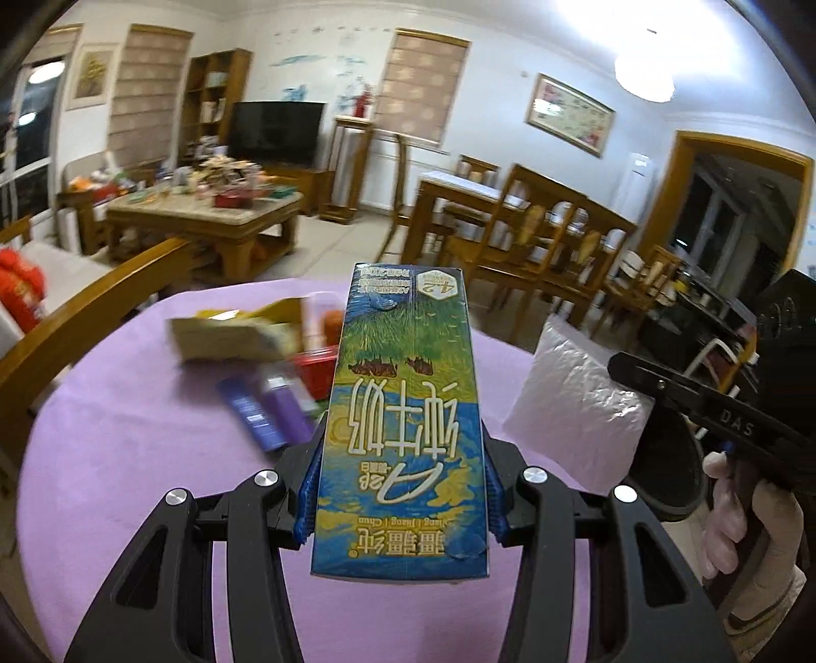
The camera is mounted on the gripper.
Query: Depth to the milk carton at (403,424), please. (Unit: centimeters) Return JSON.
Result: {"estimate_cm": 8.0}
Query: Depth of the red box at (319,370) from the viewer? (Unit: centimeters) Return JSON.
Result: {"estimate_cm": 24.1}
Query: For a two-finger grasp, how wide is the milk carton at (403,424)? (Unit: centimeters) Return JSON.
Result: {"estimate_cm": 4.1}
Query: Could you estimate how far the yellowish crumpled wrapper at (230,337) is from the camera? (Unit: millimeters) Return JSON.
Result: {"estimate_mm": 251}
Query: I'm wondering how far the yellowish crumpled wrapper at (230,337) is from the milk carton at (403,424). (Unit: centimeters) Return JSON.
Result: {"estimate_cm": 23.1}
